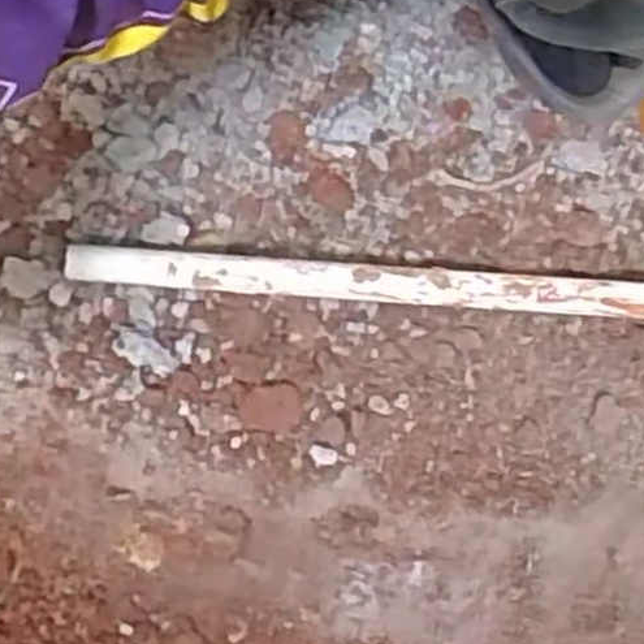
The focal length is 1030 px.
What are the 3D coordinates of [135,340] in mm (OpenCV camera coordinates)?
(-101, 8, 591)

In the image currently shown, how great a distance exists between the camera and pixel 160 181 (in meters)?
0.613

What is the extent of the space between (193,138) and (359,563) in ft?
0.910

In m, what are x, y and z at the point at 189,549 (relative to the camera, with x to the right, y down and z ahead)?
(-0.074, 0.129, 0.625)

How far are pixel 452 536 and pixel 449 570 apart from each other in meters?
0.038

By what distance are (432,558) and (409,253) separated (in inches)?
7.34

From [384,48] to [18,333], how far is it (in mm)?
268

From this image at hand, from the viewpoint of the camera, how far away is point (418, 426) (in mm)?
570

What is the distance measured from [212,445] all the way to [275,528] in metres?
0.094

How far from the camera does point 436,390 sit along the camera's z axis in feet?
1.869

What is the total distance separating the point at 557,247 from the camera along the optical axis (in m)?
0.585

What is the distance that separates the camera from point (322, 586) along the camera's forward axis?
0.669 metres

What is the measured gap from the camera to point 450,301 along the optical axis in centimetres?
56.1

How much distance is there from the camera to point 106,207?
0.608 meters

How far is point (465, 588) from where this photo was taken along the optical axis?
64.7 centimetres

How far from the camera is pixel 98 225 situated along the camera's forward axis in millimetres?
603

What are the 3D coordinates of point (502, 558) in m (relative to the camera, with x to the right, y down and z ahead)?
(0.109, 0.140, 0.628)
